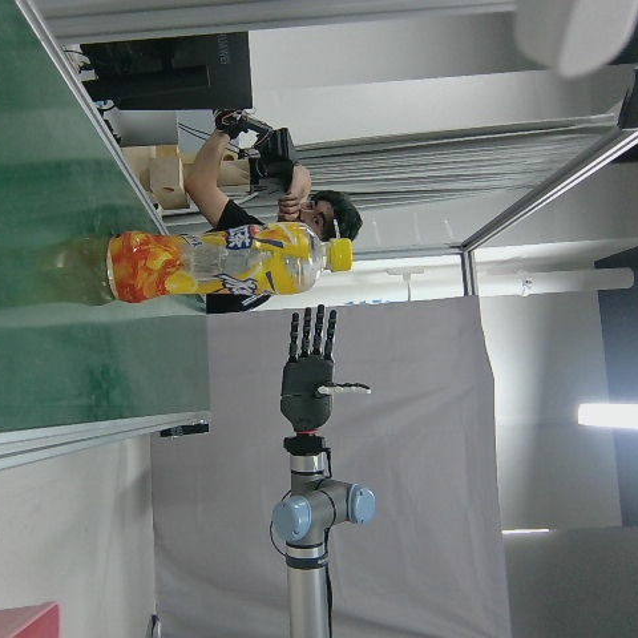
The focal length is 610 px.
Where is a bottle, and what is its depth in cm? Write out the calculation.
Location: (281, 258)
Edges: (227, 230), (231, 293)
Size in pixels = sqrt((231 - 227)^2 + (293 - 230)^2) = 63 px
Actual size: about 6.2 cm
Depth = focal length * actual size / size in pixels = 610 * 6.2 / 63 = 60.0 cm
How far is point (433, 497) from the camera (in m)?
1.627
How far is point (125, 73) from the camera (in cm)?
121.2
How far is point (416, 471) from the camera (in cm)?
163.9
